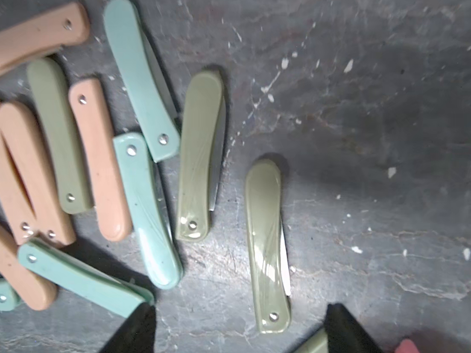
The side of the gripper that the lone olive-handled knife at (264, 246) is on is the right.
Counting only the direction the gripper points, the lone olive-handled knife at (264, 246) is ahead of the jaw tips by 0.076m.
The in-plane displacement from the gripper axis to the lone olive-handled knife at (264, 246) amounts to 0.012m to the right and 0.043m down.
